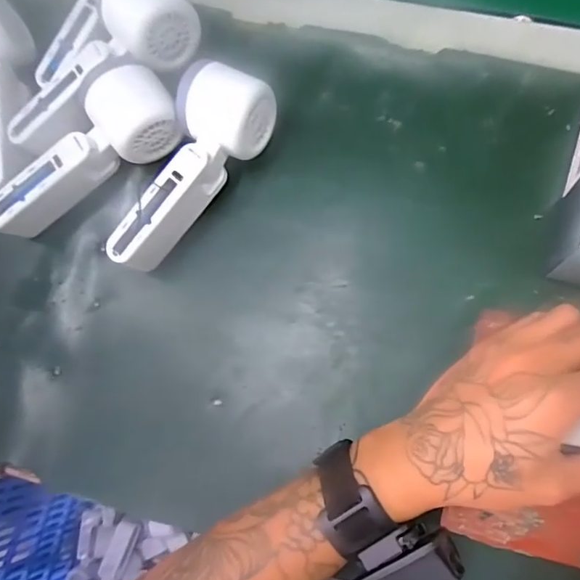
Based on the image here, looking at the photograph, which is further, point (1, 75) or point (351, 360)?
point (1, 75)

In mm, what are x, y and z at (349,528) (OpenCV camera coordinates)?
(33, 130, 260)

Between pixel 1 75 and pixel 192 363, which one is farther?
pixel 1 75

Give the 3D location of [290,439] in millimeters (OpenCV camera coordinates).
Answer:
(1, 110, 360)

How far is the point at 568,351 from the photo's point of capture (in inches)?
9.63

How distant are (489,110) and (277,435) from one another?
296mm

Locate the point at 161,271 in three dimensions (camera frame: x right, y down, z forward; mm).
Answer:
(-98, -13, 412)

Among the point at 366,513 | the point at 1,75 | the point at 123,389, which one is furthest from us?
the point at 1,75

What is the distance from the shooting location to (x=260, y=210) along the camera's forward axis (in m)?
0.41

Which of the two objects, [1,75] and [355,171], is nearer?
[355,171]

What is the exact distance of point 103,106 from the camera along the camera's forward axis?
386 mm

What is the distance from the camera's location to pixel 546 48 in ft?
1.22

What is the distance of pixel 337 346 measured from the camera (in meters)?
0.37

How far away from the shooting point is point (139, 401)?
393 millimetres

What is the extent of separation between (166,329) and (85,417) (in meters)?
0.09

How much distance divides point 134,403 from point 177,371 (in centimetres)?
4.0

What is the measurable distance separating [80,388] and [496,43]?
420mm

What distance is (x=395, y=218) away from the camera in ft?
1.26

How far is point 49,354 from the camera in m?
0.41

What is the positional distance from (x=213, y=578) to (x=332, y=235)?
24.6 cm

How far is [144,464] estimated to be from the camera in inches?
14.95

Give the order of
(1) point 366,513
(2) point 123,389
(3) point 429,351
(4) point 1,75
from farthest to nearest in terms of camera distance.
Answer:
1. (4) point 1,75
2. (2) point 123,389
3. (3) point 429,351
4. (1) point 366,513

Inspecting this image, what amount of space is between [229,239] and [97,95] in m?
0.13
